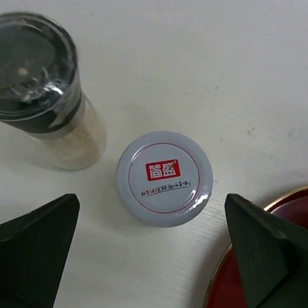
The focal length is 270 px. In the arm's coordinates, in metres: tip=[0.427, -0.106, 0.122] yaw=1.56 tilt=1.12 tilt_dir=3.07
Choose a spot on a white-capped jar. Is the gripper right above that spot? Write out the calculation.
White-capped jar: pixel (164, 179)
Spot straight below the gripper: (148, 203)
Error right in the image ≈ 0.010 m
Error up in the image ≈ 0.015 m
Image right, in the arm's axes = (cos(yaw), sin(yaw)) = (cos(1.56), sin(1.56)) = (0.011, 1.000)
Image up, in the arm's axes = (-sin(yaw), cos(yaw)) = (-1.000, 0.011)
Move = error right * image right + error up * image up = 0.010 * (0.011, 1.000) + 0.015 * (-1.000, 0.011) = (-0.015, 0.010) m
New position = tip + move = (0.427, -0.106) + (-0.015, 0.010) = (0.412, -0.096) m
Distance to move = sqrt((-0.015)^2 + 0.010^2) = 0.018 m
Lined up (within 0.02 m)? 0.018 < 0.02, so yes
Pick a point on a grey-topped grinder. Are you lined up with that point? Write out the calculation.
Grey-topped grinder: pixel (19, 69)
Spot straight below the gripper: (148, 203)
Error right in the image ≈ -0.068 m
Error up in the image ≈ 0.062 m
Image right, in the arm's axes = (cos(yaw), sin(yaw)) = (cos(1.56), sin(1.56)) = (0.011, 1.000)
Image up, in the arm's axes = (-sin(yaw), cos(yaw)) = (-1.000, 0.011)
Move = error right * image right + error up * image up = -0.068 * (0.011, 1.000) + 0.062 * (-1.000, 0.011) = (-0.063, -0.067) m
New position = tip + move = (0.427, -0.106) + (-0.063, -0.067) = (0.364, -0.173) m
Distance to move = sqrt((-0.063)^2 + (-0.067)^2) = 0.092 m
Lined up (within 0.02 m)? 0.092 >= 0.02, so no
